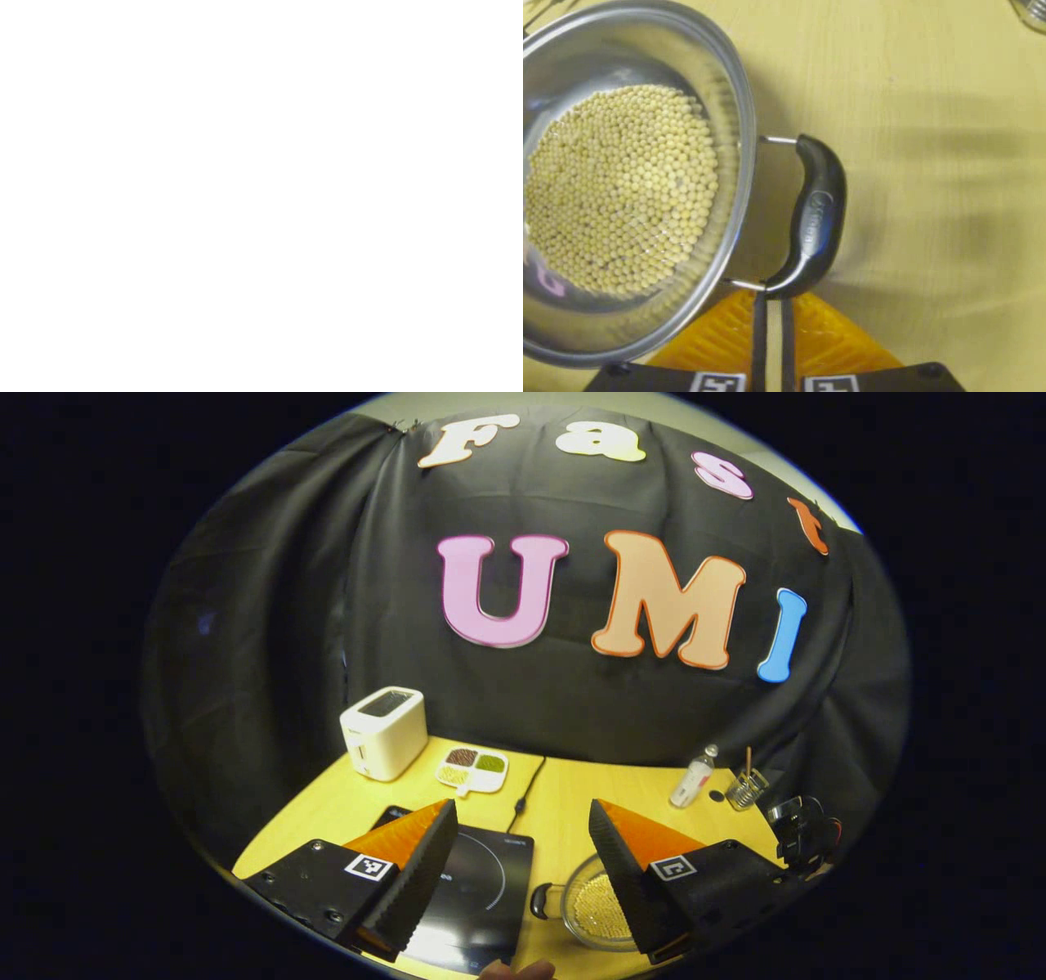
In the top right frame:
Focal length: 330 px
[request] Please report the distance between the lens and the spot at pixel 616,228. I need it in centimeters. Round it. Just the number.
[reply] 20
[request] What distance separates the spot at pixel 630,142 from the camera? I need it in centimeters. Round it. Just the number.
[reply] 21
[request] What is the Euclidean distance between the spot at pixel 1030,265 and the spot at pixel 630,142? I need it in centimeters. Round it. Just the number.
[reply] 31
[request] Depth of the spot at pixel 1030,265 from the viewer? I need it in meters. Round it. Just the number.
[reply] 0.17
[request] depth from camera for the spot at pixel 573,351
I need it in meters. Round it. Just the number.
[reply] 0.13
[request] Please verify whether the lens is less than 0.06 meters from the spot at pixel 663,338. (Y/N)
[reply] N
